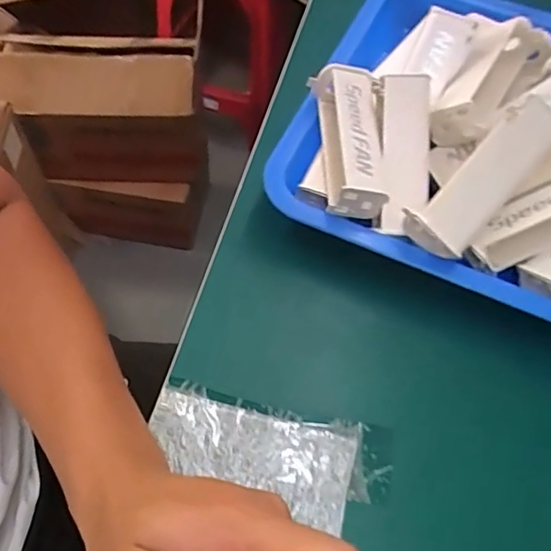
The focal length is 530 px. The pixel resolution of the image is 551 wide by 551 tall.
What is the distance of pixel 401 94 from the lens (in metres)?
0.37

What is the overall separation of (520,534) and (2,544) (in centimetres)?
33.3

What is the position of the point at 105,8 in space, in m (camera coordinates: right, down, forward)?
(-0.375, -0.577, 1.196)

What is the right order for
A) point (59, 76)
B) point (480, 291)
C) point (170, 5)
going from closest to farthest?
point (480, 291) → point (59, 76) → point (170, 5)

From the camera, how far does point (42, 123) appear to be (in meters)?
0.99

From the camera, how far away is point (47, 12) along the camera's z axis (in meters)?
1.17

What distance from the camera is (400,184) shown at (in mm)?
395

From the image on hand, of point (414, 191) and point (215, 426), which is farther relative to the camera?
point (414, 191)

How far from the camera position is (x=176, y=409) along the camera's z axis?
30.9 cm

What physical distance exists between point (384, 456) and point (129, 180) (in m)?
0.93

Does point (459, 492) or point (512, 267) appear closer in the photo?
point (459, 492)

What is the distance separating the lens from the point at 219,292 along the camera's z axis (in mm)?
398

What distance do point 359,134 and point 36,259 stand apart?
8.64 inches

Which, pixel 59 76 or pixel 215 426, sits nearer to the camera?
pixel 215 426

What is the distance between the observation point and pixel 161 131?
105.3 cm

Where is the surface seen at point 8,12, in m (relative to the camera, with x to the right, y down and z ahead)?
(-0.583, -0.568, 1.167)

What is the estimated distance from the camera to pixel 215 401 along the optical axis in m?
0.31

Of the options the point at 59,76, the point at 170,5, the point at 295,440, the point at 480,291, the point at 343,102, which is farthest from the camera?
the point at 170,5

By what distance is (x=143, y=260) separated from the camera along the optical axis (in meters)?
1.27

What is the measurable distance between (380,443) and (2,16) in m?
1.28

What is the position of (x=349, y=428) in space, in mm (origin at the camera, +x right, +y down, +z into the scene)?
(43, 90, 311)

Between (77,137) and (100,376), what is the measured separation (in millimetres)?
852

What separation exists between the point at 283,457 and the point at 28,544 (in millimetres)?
220
